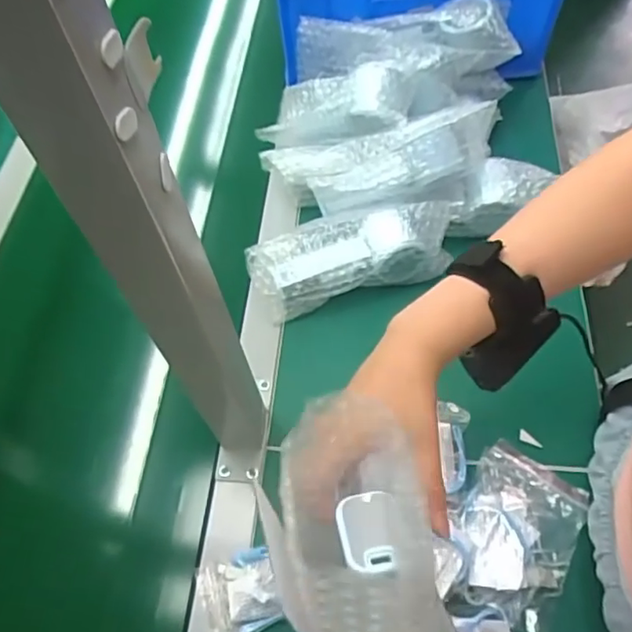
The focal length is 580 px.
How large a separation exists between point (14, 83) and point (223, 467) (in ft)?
1.251

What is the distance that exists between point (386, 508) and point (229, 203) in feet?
5.052

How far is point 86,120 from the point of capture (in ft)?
0.719

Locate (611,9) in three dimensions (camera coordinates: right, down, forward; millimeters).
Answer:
(1119, -1163, 2214)

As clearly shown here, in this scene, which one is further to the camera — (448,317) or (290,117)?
(290,117)

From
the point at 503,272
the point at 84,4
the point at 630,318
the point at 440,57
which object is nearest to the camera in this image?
the point at 84,4

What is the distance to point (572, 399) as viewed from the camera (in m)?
0.582

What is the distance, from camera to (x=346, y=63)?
0.655m

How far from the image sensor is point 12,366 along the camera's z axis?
687 millimetres

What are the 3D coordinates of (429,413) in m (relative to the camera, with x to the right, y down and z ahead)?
(0.065, 0.056, 0.334)

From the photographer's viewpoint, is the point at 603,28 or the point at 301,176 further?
the point at 603,28

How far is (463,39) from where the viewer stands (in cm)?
62.2

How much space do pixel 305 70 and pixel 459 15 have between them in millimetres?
179

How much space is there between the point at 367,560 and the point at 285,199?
47.4 centimetres

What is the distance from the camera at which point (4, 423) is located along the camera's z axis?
0.701 meters

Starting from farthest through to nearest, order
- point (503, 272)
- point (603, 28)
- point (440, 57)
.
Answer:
point (603, 28)
point (440, 57)
point (503, 272)

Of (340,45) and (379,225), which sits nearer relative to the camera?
(379,225)

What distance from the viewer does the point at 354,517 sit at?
10.54 inches

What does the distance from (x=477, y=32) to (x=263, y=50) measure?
651 mm

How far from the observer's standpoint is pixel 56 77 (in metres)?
0.201

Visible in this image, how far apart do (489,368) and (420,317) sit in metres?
0.066

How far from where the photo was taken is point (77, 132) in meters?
0.224

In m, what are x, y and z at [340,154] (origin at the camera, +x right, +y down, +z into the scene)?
(0.025, -0.163, 0.592)
